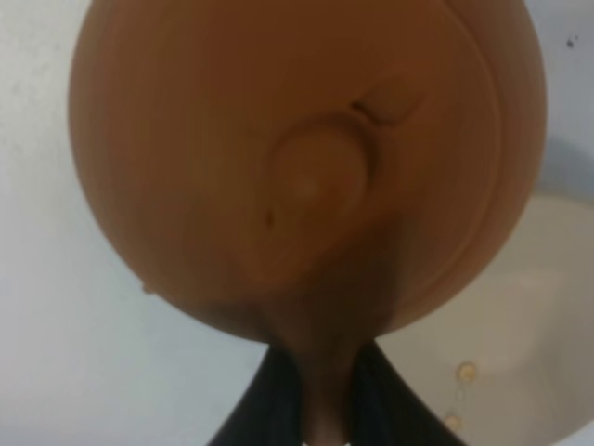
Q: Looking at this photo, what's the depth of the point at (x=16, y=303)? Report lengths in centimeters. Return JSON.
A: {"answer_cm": 19.8}
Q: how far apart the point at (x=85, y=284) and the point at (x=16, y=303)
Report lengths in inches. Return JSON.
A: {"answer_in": 1.0}
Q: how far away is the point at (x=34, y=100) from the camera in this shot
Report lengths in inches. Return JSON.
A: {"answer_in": 6.7}
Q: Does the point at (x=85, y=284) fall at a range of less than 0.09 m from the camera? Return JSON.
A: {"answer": false}
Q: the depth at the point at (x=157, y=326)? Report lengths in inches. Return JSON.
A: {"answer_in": 8.0}
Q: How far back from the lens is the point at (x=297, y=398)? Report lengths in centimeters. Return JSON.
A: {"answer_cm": 10.1}
